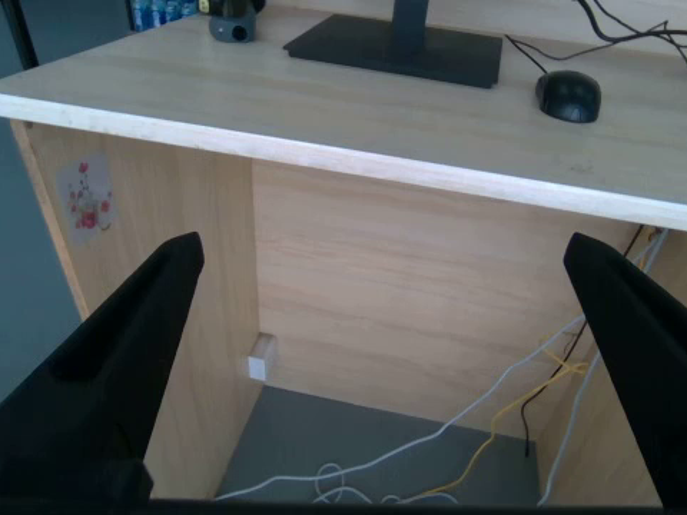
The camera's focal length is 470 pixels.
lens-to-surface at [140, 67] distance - 424 millimeters
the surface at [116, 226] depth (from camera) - 530 millimeters
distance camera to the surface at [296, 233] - 895 millimeters
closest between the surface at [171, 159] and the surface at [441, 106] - the surface at [441, 106]
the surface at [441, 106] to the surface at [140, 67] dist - 270 millimeters
